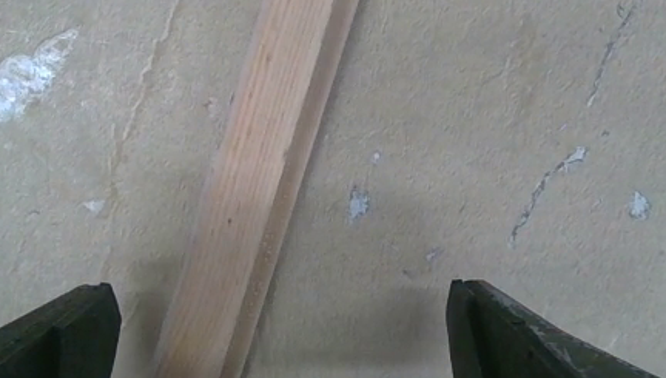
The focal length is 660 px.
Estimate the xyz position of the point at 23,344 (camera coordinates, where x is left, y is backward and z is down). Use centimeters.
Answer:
(4.9, -10.3, 2.5)

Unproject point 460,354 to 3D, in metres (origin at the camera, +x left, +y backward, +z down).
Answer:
(-0.030, -0.157, 0.039)

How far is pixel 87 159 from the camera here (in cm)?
15.9

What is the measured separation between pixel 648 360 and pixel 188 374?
11.9cm

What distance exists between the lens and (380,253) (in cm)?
16.6

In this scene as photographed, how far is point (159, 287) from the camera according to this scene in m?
0.164

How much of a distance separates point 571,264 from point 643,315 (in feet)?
0.079

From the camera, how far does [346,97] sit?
160mm

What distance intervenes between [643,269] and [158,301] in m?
0.123

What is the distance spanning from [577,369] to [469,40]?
0.089 meters

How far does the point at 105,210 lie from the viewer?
16.1 centimetres

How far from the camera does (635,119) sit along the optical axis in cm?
16.4

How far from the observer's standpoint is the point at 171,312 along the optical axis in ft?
0.543

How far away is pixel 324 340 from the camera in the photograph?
0.169 meters

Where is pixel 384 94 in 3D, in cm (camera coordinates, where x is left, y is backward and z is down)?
(-1.2, -16.0, -2.3)

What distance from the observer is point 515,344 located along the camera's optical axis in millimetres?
115

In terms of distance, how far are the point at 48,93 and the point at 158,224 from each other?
4.1cm
